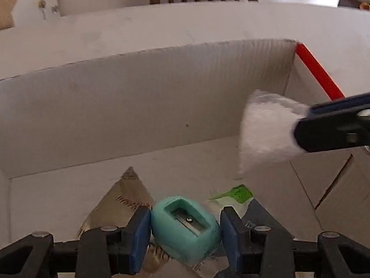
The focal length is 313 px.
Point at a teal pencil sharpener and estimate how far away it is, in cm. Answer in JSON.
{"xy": [186, 230], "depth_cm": 13.7}
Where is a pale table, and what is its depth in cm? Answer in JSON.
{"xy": [146, 27], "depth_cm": 45.6}
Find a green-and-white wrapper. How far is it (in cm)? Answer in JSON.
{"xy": [232, 194], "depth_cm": 22.6}
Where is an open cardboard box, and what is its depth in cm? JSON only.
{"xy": [121, 94], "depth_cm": 24.5}
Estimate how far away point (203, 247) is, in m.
0.13
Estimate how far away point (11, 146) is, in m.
0.24
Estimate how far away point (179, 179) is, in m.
0.28
